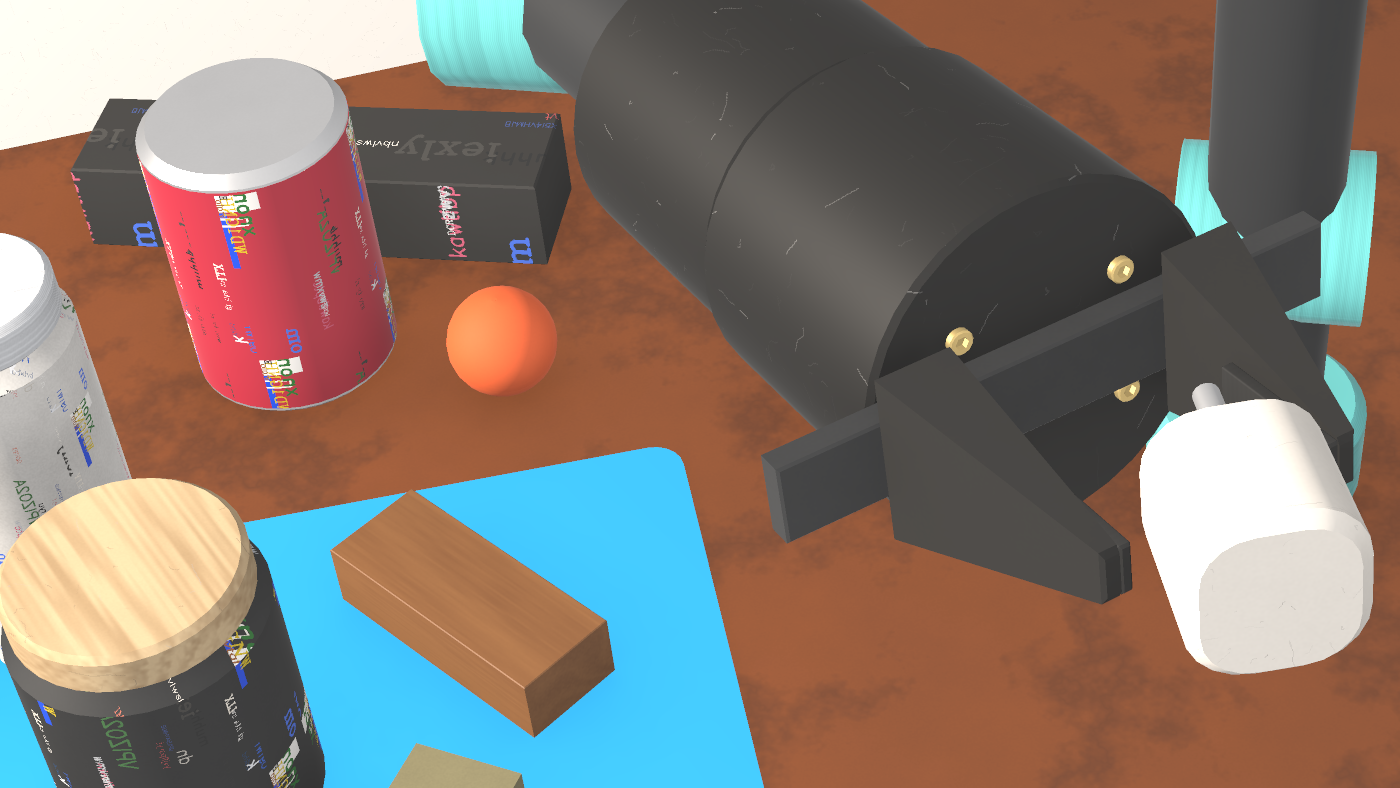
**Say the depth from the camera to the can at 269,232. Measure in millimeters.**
878

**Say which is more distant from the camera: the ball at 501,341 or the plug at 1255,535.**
ball

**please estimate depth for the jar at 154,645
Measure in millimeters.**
712

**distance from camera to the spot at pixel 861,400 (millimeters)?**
447

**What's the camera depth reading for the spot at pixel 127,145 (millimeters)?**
1001

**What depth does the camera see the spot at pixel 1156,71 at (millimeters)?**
1043

